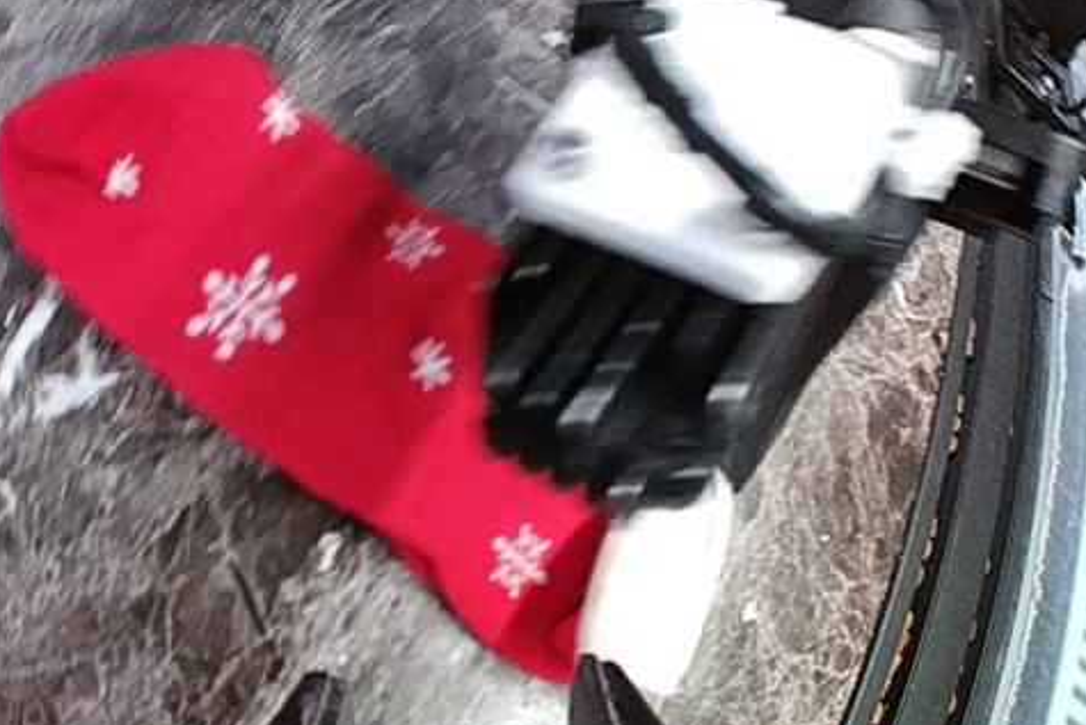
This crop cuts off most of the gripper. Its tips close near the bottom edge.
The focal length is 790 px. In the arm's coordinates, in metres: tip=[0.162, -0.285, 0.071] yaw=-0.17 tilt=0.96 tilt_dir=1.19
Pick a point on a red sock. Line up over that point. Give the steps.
Red sock: pixel (243, 248)
Going straight down, the gripper lands at: (366, 691)
Offset right in the picture ≈ -0.034 m
Offset up in the picture ≈ 0.096 m
Picture right, in the arm's axes = (cos(yaw), sin(yaw)) = (cos(-0.17), sin(-0.17)) = (0.986, -0.169)
Picture up, in the arm's axes = (-sin(yaw), cos(yaw)) = (0.169, 0.986)
Move = offset right × picture right + offset up × picture up = -0.034 × (0.986, -0.169) + 0.096 × (0.169, 0.986) = (-0.017, 0.100) m
Target = tip + move = (0.162, -0.285) + (-0.017, 0.100) = (0.145, -0.185) m
Length of the move = √((-0.017)² + 0.100²) = 0.101 m
Lined up already (within 0.02 m)? 0.101 ≥ 0.02, so no
